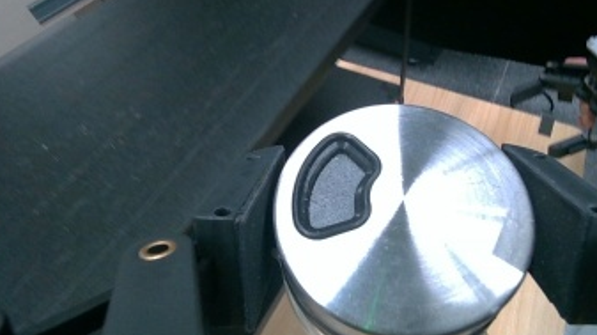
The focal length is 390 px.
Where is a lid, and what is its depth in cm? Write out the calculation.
Position in the image: (403, 211)
Endpoints: (277, 230), (532, 230)
Size in pixels = 532 - 277 = 255 px
Real size ≈ 5.2 cm
Depth = focal length · real size / size in pixels = 390 · 5.2 / 255 = 8.0 cm
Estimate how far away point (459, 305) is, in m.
0.07
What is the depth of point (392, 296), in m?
0.07
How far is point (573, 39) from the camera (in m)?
0.92
